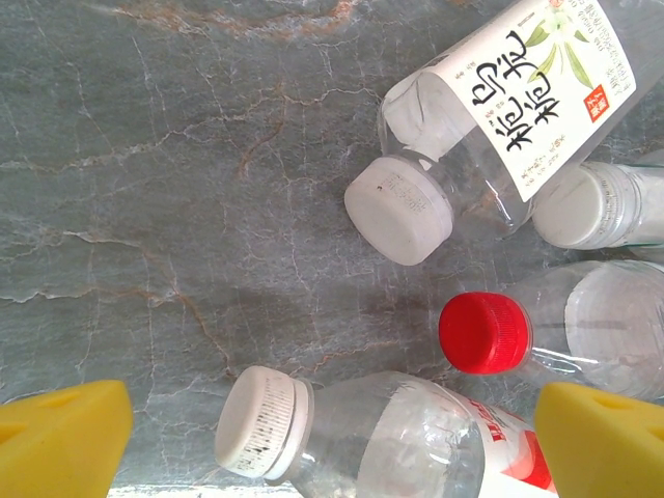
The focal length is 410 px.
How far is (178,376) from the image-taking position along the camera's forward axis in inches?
5.91

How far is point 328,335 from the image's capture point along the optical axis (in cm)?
17.3

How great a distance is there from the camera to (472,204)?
148mm

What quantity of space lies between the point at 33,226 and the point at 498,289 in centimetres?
20.1

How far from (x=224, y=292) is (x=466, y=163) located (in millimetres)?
101

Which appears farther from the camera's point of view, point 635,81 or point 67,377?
point 635,81

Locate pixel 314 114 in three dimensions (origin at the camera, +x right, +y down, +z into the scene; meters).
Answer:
(-0.005, -0.056, 0.170)

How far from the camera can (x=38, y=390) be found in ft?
0.44

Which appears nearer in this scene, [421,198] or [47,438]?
[47,438]

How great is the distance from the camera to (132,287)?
14.4cm

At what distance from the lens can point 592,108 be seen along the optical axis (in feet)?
0.52

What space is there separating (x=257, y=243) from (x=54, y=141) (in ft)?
0.25

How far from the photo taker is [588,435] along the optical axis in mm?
76

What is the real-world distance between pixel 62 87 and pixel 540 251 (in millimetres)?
227

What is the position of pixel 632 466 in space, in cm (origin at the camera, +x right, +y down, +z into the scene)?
(5.0, 3.5, 6.6)

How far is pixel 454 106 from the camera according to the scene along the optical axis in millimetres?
140

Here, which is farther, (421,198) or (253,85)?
(253,85)
